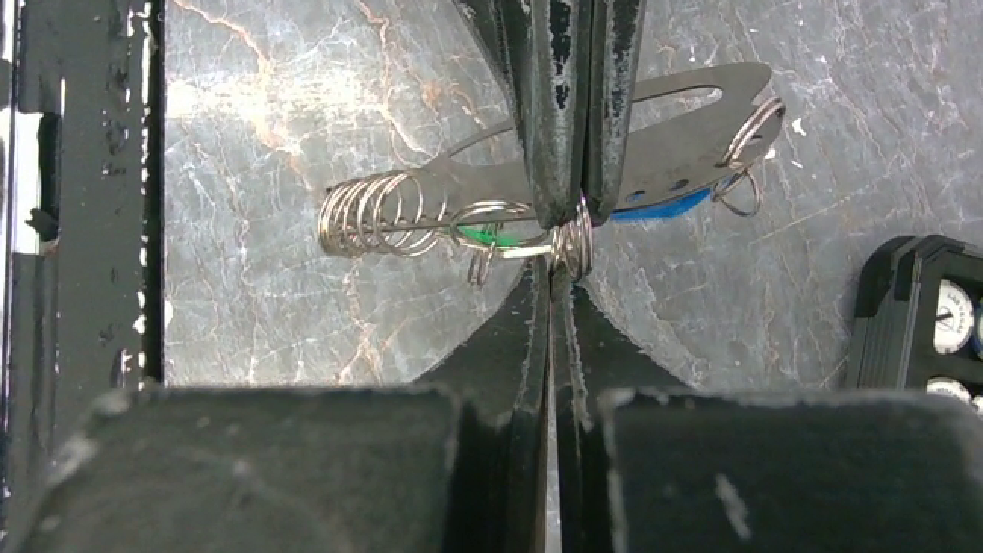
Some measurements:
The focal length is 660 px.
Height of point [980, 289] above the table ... 1.5 inches.
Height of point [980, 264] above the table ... 2.2 inches.
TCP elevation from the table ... 8.1 inches.
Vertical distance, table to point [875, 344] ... 1.5 inches.
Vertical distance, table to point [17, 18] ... 0.0 inches.
